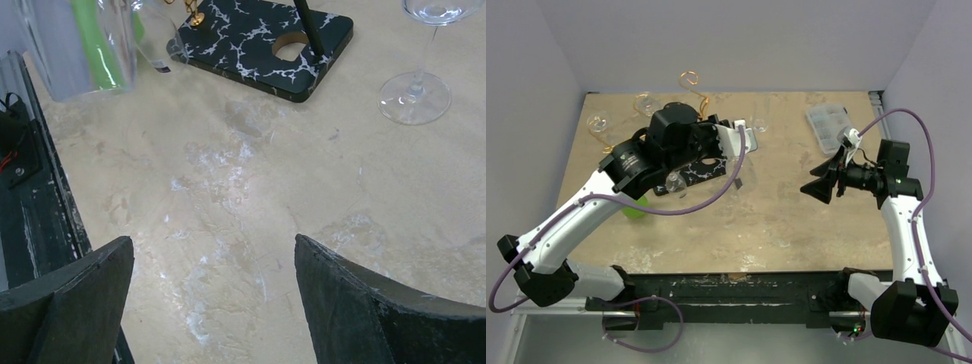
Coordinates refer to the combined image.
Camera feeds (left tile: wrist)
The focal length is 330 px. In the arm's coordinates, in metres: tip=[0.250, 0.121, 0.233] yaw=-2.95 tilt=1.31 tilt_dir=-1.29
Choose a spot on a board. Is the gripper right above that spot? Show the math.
Board: at (259, 42)
Where the gripper would land: (286, 308)
Gap right in the picture ≈ 0.003 m
Gap up in the picture ≈ 0.358 m
Picture right, in the arm's axes = (cos(yaw), sin(yaw)) = (cos(-2.95), sin(-2.95)) = (-0.982, -0.190)
Picture up, in the arm's axes = (-sin(yaw), cos(yaw)) = (0.190, -0.982)
Move = gap right × picture right + gap up × picture up = 0.003 × (-0.982, -0.190) + 0.358 × (0.190, -0.982) = (0.065, -0.352) m
Target = tip + move = (0.250, 0.121) + (0.065, -0.352) = (0.315, -0.231) m
Length of the move = √(0.065² + (-0.352)²) = 0.358 m
Lined up (within 0.02 m)? 0.358 ≥ 0.02, so no
